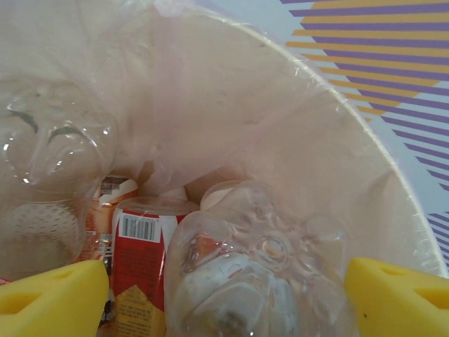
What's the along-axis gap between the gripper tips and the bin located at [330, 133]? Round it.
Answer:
7 centimeters
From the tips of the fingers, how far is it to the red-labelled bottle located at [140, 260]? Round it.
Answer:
14 centimeters
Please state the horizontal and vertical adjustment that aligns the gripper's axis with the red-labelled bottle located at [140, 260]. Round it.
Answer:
left 6 centimeters, then down 8 centimeters
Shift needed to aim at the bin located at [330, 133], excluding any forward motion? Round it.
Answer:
right 6 centimeters, then up 2 centimeters
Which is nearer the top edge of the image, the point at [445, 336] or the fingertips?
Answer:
the fingertips
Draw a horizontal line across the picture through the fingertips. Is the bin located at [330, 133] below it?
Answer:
no
